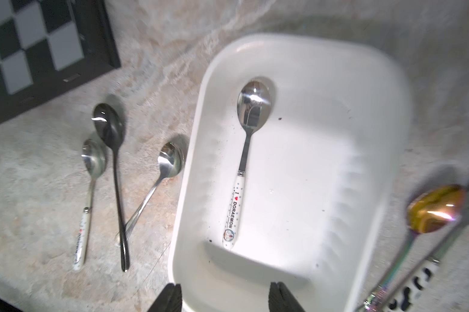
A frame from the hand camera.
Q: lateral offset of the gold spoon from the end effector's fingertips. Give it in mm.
About 197 mm to the right.
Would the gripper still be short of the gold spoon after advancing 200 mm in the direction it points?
no
